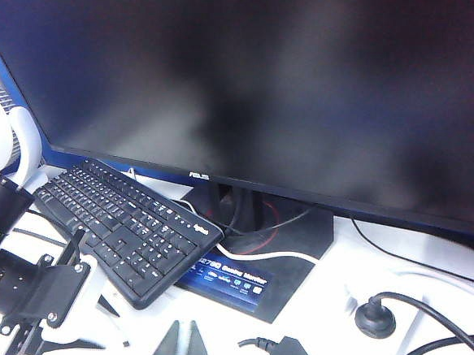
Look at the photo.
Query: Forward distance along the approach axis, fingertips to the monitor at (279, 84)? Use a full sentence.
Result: The approach depth from the fingertips to the monitor at (279, 84) is about 0.247 m.
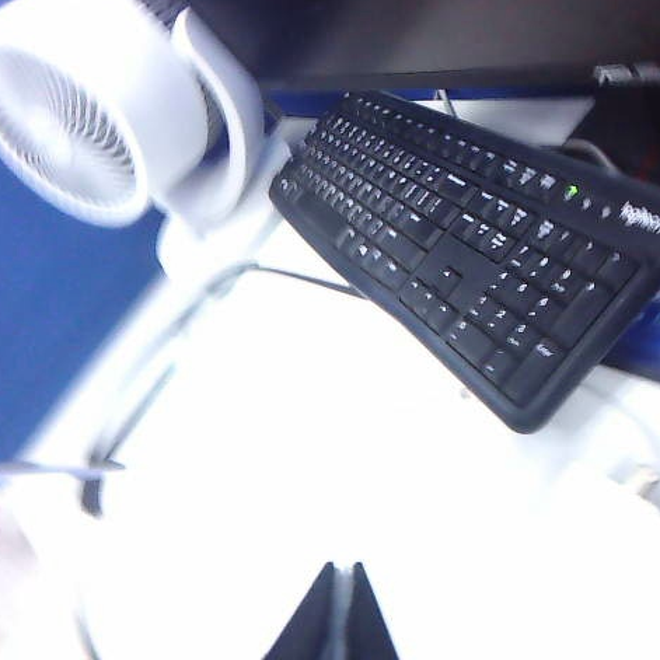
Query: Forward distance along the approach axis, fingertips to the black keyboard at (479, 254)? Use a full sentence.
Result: The approach depth from the fingertips to the black keyboard at (479, 254) is about 0.306 m.
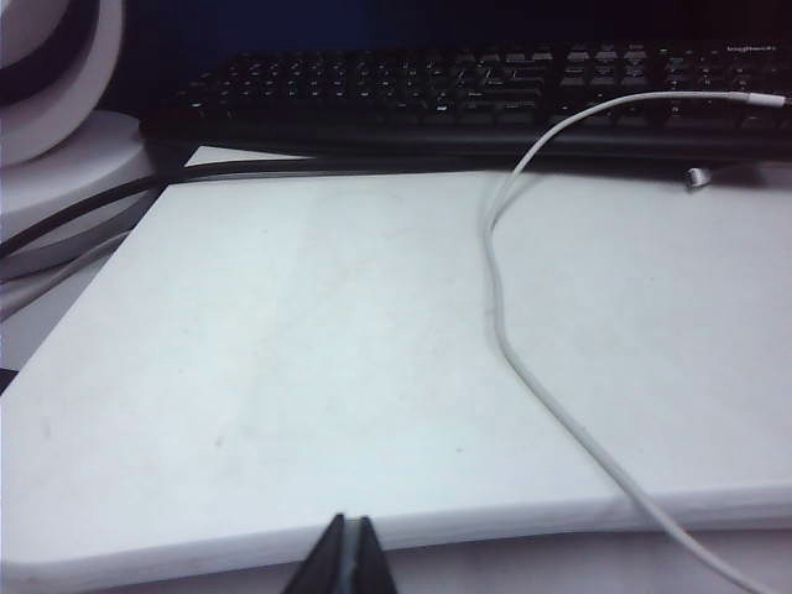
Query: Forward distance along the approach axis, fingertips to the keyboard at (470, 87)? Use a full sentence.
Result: The approach depth from the fingertips to the keyboard at (470, 87) is about 0.334 m.
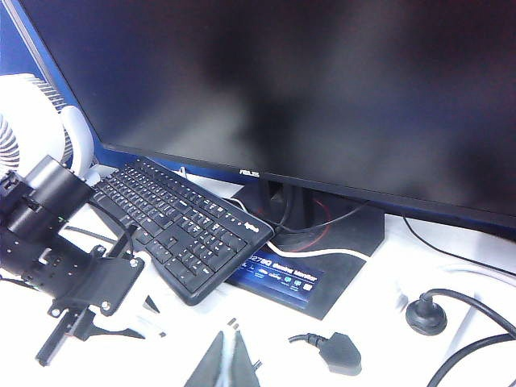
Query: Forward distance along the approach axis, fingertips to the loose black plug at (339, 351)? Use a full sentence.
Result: The approach depth from the fingertips to the loose black plug at (339, 351) is about 0.156 m.
